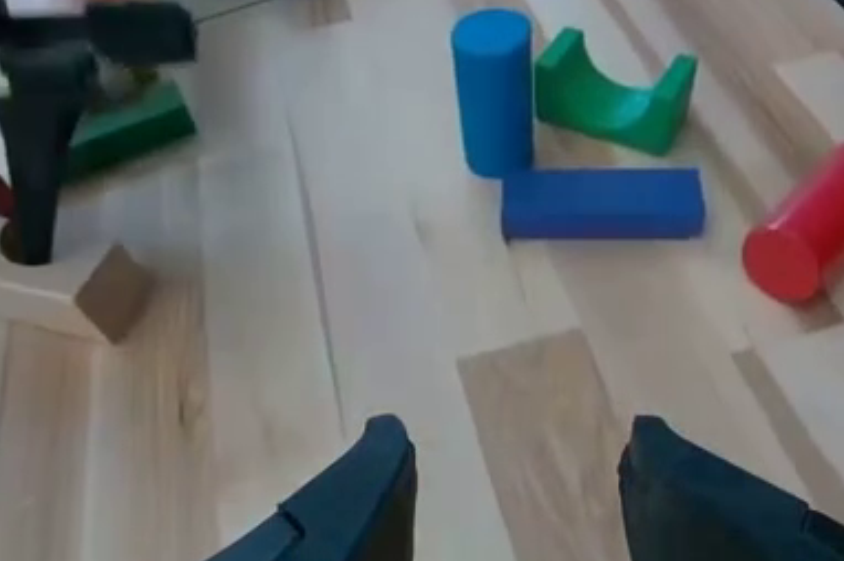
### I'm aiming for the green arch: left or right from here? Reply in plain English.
It's right for the green arch.

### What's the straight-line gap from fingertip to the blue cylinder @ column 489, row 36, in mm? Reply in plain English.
Roughly 193 millimetres.

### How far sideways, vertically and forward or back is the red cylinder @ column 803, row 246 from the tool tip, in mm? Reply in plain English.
Roughly 105 millimetres to the right, 2 millimetres up and 131 millimetres forward.

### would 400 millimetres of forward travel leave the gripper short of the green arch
no

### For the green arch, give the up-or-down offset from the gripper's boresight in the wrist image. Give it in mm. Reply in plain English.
About 38 millimetres up.

